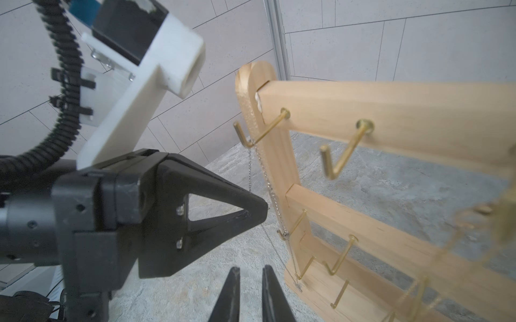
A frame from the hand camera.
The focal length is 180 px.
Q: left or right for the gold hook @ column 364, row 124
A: right
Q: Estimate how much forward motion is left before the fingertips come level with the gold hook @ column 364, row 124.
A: 1.1 cm
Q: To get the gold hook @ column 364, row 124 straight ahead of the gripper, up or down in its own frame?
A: up
